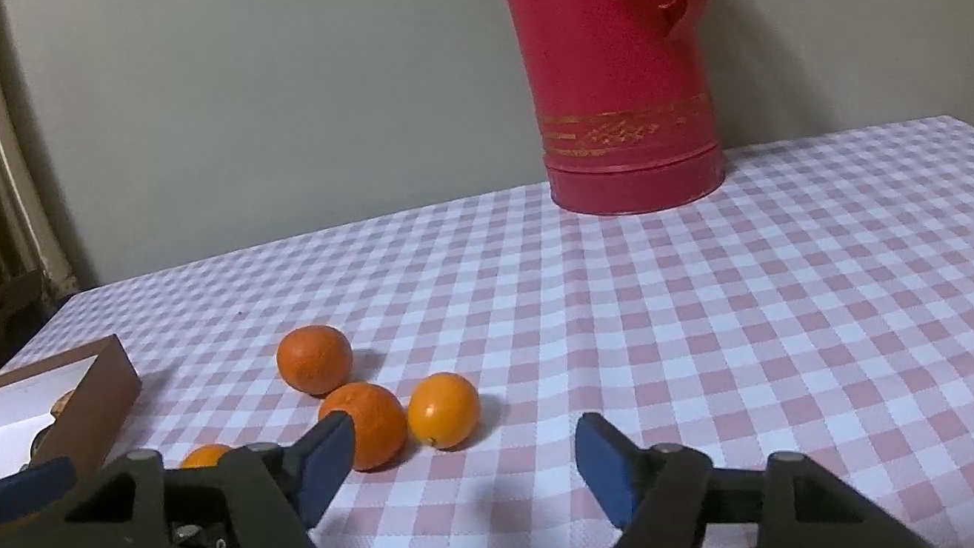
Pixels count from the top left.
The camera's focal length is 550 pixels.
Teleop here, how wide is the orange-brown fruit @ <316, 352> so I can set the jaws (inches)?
1.6
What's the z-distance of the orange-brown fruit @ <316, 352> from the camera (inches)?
10.9
